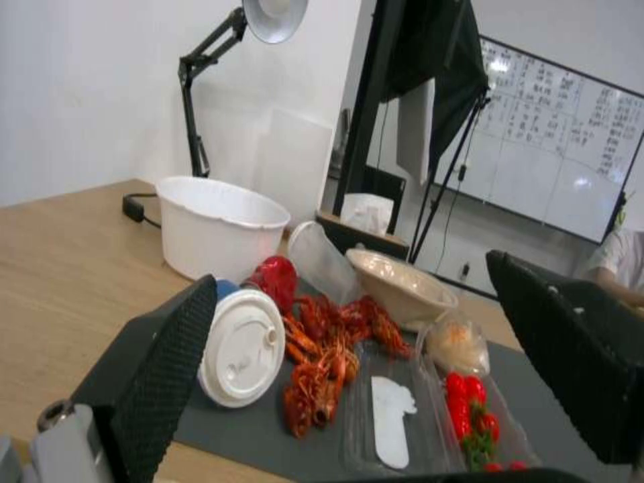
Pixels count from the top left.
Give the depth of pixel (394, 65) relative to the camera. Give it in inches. 39.4 in
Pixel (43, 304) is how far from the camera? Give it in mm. 351 mm
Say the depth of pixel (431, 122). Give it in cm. 129.4 cm
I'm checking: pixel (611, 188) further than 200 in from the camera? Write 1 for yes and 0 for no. 0
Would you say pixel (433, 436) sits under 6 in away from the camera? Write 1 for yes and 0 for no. 0
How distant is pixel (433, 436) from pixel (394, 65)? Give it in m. 0.872 m
